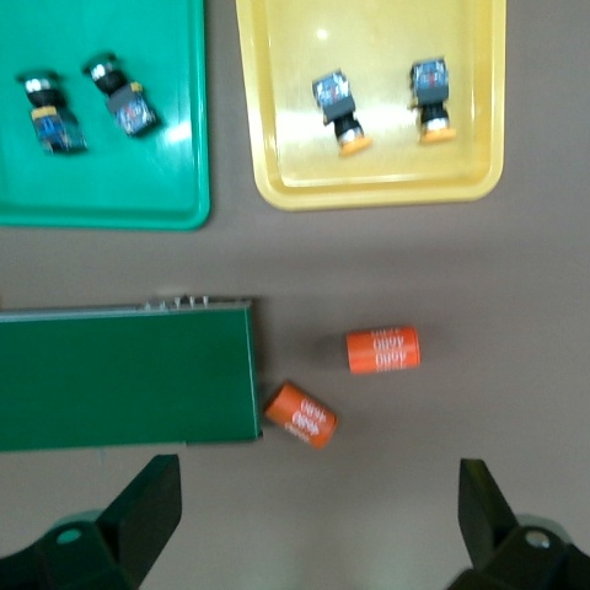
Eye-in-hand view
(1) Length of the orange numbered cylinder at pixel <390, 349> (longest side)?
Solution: 8.0 cm
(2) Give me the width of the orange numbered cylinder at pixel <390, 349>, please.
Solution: 4.6 cm
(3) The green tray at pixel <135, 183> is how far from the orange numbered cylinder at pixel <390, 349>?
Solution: 33.6 cm
